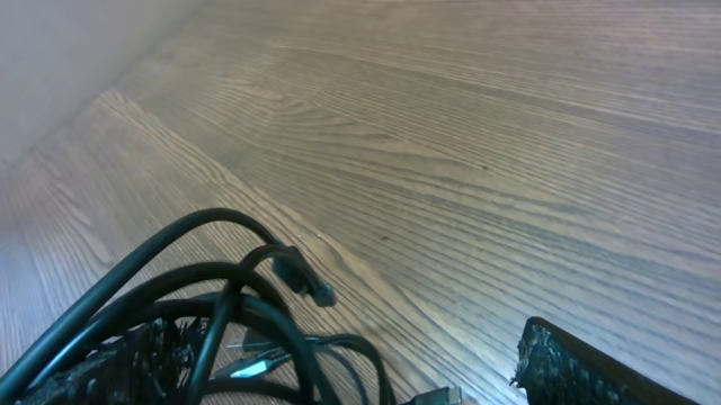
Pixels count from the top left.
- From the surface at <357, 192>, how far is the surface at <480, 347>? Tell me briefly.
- Straight-line distance, the surface at <357, 192> to the surface at <480, 347>: 168 mm.
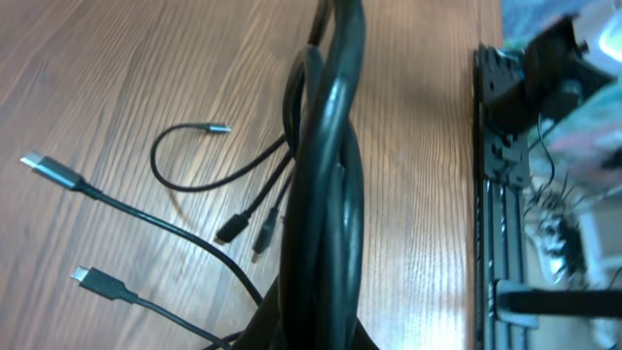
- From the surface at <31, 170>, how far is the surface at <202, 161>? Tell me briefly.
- Straight-line distance, the surface at <31, 170> to the surface at <202, 161>: 175 mm.
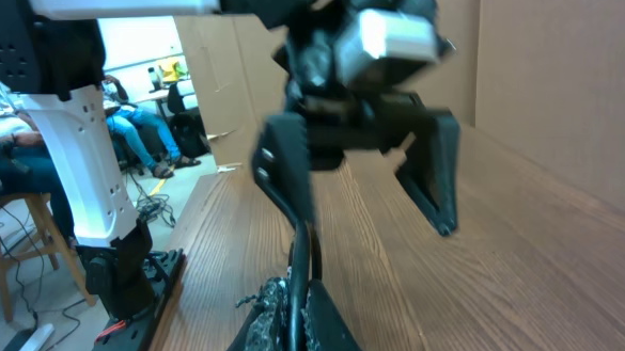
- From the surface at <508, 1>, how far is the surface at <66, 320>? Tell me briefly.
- Straight-line distance, the surface at <508, 1> to the surface at <66, 320>: 2236 mm.
